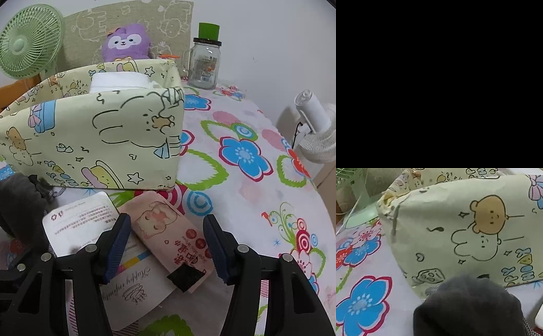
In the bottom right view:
- Which sits further from the lens, the spot at (413,262) or the gray pouch @ (470,324)? Tell me briefly.
- The spot at (413,262) is the more distant one.
- What's the range from the camera to the spot at (542,275)? A rough figure will do. Tell me briefly.
- Roughly 130 mm.
- If I'm looking through this camera, how far away is the spot at (450,297)? A rough figure will do. Tell me briefly.
- 83 mm from the camera.
- The spot at (345,288) or the spot at (391,190), farther from camera? Tell me briefly.
- The spot at (345,288) sits farther back.
- How far is the spot at (538,246) located from the gray pouch @ (470,324)? A rough figure will do. Tell me briefly.
- It's about 75 mm.
- The spot at (389,212) is how far from the camera? A rough figure will do. Tell me briefly.
- Its depth is about 88 mm.
- how far apart the spot at (345,288) and the spot at (450,297)
A rough figure will do. Tell me briefly.
- 182 mm or so.
